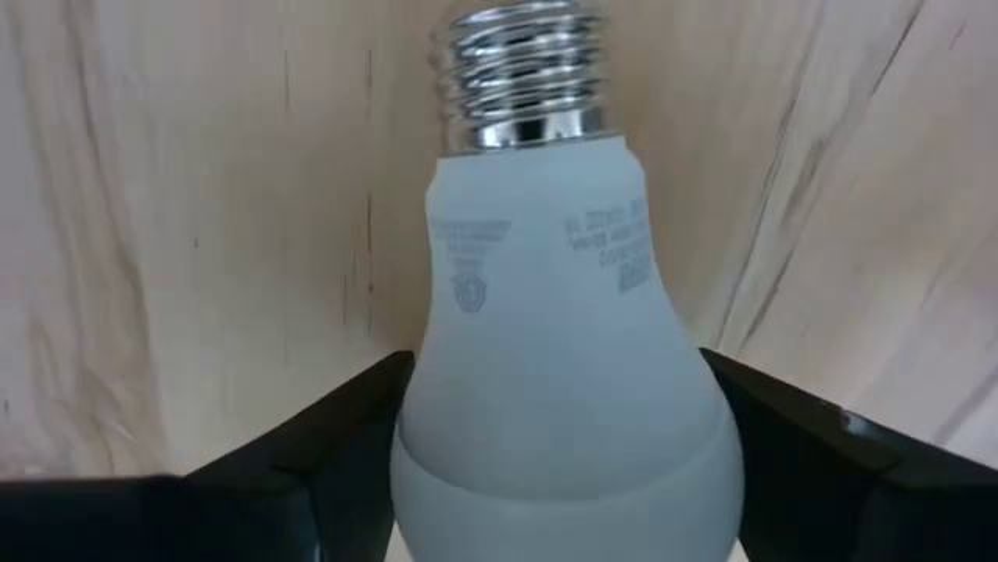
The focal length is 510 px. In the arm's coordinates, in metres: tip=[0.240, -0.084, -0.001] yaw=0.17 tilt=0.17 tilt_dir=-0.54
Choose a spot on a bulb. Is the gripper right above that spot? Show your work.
Bulb: at (566, 453)
Spot straight below the gripper: (545, 349)
Gap right in the image ≈ -0.007 m (as if seen from straight overhead; perspective puts the point's pixel right of the landing spot)
Gap up in the image ≈ 0.016 m (as if seen from straight overhead; perspective puts the point's pixel below the landing spot)
Image right, in the arm's axes = (cos(yaw), sin(yaw)) = (cos(0.17), sin(0.17)) = (0.986, 0.169)
Image up, in the arm's axes = (-sin(yaw), cos(yaw)) = (-0.169, 0.986)
Move = gap right × image right + gap up × image up = -0.007 × (0.986, 0.169) + 0.016 × (-0.169, 0.986) = (-0.010, 0.015) m
Target = tip + move = (0.240, -0.084) + (-0.010, 0.015) = (0.230, -0.069) m
Length of the move = √((-0.010)² + 0.015²) = 0.018 m
Lined up (within 0.02 m)? 0.018 < 0.02, so yes
